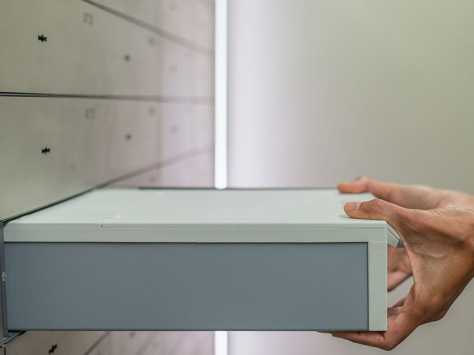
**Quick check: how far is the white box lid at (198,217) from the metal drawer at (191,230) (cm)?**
roughly 2.9 cm

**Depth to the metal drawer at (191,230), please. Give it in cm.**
roughly 63.0 cm

